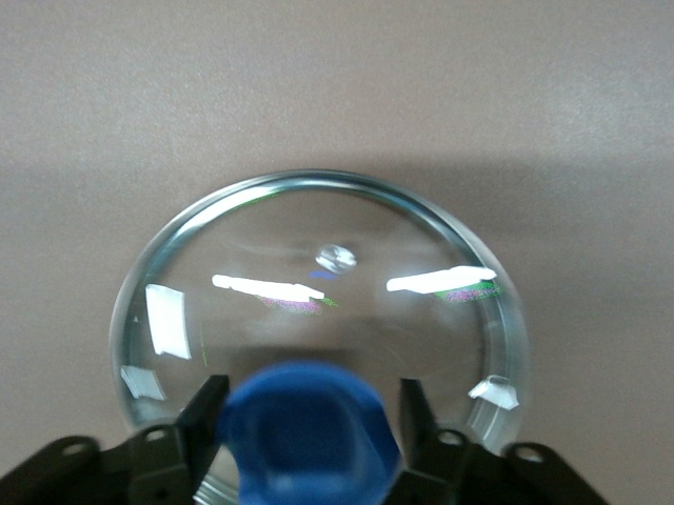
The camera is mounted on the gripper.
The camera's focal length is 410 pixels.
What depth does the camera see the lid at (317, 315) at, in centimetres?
17.5 cm
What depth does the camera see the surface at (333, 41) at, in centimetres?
15.1 cm
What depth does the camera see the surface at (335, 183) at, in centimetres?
16.2 cm
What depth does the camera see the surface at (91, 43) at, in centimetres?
14.9 cm
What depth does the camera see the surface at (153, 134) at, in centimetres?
15.7 cm
